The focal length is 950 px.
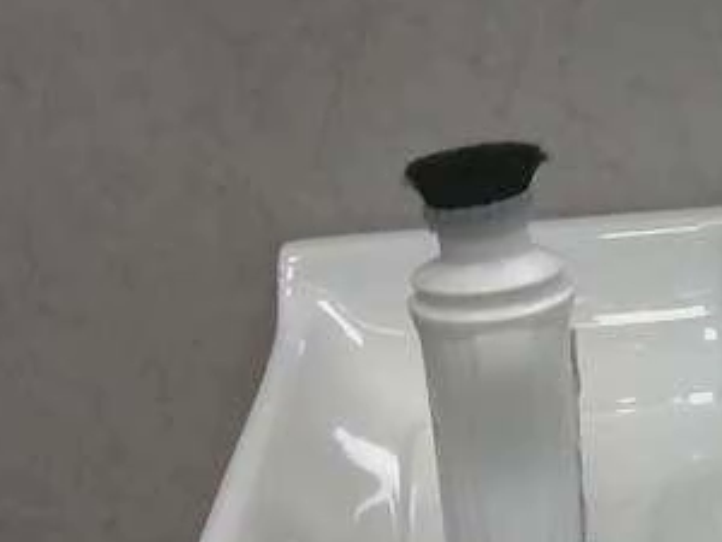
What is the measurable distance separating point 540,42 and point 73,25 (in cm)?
21.1

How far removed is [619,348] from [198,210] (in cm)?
21.2

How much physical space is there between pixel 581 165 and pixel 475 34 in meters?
0.080

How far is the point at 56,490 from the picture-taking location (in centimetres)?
52.3

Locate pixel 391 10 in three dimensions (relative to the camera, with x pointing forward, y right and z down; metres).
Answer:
(0.443, 0.015, -0.117)

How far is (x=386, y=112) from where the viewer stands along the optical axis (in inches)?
17.94

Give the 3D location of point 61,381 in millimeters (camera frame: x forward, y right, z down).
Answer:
(504, -151, 58)

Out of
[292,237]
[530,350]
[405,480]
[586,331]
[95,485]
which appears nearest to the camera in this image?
[530,350]

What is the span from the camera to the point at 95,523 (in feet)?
1.731

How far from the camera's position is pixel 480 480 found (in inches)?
8.67

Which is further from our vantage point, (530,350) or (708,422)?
(708,422)

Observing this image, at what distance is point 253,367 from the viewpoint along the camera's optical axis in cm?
49.5

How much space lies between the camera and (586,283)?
0.442 m

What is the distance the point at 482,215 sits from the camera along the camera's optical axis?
209 millimetres

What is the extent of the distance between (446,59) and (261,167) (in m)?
0.102

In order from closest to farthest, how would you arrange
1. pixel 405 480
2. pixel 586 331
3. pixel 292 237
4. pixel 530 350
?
1. pixel 530 350
2. pixel 405 480
3. pixel 586 331
4. pixel 292 237

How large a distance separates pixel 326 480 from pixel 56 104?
23.1 centimetres

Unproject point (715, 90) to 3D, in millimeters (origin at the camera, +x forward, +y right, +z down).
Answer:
(444, 171, -87)

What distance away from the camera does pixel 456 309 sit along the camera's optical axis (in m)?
0.210

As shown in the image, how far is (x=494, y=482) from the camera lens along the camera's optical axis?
219 millimetres

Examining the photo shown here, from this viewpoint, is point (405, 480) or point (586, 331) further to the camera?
point (586, 331)

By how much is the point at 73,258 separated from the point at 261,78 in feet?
0.423

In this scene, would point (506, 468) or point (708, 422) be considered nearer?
point (506, 468)
